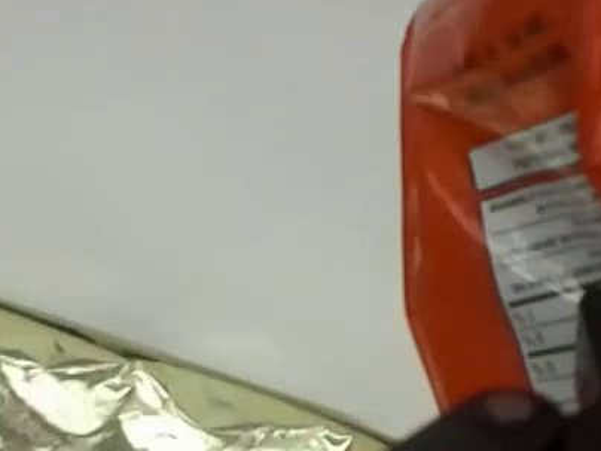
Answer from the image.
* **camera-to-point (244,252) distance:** 405 mm.
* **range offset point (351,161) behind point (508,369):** 183 mm.
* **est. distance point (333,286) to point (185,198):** 64 mm.
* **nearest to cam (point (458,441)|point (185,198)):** Point (458,441).
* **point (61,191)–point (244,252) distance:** 67 mm.
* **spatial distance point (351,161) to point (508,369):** 189 mm.
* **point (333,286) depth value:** 409 mm.
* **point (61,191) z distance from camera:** 403 mm.
